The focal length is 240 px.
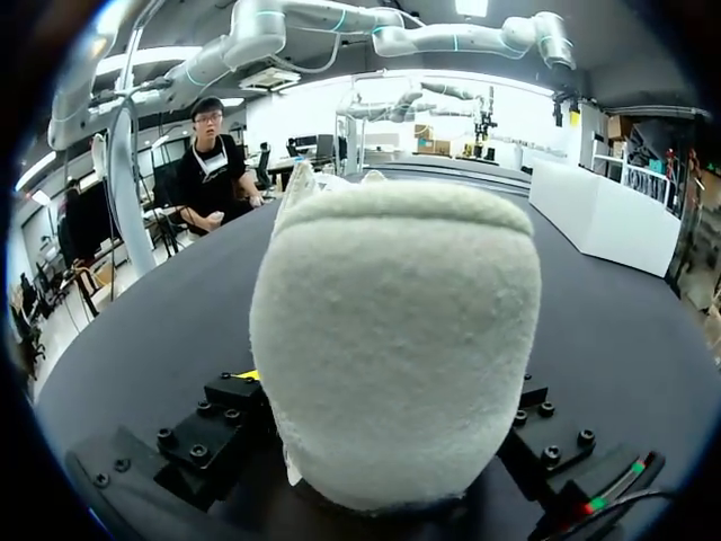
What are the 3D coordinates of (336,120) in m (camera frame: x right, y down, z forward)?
(-0.357, -1.368, 1.711)

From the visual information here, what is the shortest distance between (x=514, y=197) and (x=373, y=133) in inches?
158.32

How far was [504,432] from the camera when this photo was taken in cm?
4.9

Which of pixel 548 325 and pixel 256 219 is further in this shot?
pixel 256 219

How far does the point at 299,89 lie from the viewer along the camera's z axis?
385.8 cm

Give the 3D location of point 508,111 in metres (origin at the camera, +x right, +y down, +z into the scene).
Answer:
(2.334, -2.957, 2.950)

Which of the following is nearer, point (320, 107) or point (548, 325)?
point (548, 325)

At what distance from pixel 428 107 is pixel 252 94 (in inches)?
191.95

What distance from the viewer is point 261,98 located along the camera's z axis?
12.995ft

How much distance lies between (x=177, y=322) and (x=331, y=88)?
18.028ft

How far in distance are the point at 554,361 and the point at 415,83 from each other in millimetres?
1545

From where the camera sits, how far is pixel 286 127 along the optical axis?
14.161 feet

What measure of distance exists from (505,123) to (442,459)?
4693 millimetres

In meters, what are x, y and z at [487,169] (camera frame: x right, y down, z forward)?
(0.786, -0.770, 1.439)

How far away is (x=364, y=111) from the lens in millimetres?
1529

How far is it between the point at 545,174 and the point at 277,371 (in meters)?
0.662

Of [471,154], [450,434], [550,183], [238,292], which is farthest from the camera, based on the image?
[471,154]

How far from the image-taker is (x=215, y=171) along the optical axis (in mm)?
1032

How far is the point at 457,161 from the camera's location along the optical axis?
1.826 m

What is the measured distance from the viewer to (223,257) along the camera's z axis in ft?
0.925

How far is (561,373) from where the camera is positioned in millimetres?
123

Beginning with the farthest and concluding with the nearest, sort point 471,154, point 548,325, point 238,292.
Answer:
point 471,154, point 238,292, point 548,325

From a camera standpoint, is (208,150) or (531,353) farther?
(208,150)
